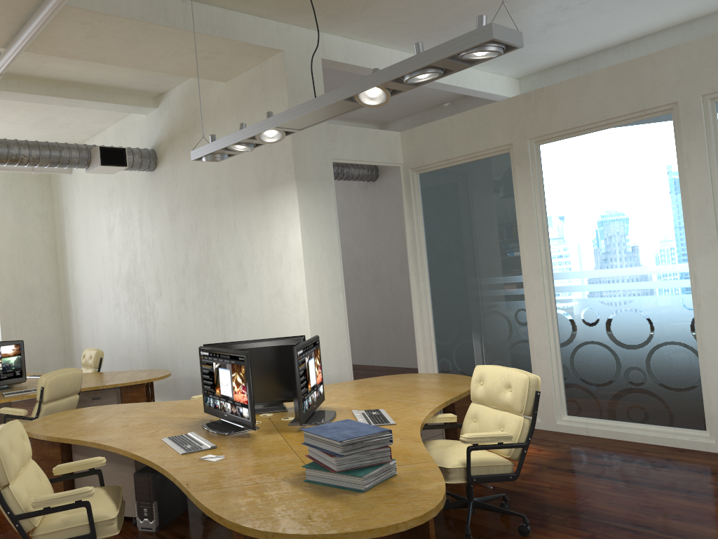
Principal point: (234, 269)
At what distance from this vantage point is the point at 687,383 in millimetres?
5357

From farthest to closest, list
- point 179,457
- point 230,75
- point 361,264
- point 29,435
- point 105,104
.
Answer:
point 361,264
point 105,104
point 230,75
point 29,435
point 179,457

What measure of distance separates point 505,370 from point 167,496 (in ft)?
8.48

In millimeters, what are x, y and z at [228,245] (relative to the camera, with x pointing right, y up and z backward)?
(-70, 283, -7478)

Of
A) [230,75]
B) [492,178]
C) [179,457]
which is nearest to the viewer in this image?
[179,457]

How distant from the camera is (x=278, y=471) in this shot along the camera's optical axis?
3.24 metres

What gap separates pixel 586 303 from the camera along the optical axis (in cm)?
599

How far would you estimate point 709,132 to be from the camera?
509 cm

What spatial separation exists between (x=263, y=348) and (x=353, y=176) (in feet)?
22.9

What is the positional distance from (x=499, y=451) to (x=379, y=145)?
4229 mm

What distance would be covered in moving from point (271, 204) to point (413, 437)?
3.63 meters

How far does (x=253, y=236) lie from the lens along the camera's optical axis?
7085mm

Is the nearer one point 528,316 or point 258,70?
point 528,316

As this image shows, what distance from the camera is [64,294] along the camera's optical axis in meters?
11.8

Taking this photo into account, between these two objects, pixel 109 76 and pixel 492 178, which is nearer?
pixel 492 178

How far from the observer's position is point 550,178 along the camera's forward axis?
6.21m

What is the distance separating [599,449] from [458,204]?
2.87 metres

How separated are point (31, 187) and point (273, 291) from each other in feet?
22.3

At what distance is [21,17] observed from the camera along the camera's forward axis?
524cm

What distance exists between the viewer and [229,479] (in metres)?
3.17

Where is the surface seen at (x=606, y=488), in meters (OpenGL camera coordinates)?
(2.74, -1.61, -4.57)

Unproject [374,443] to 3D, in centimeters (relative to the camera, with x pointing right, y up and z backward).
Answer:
(67, -83, -297)

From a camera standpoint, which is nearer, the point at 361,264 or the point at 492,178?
the point at 492,178
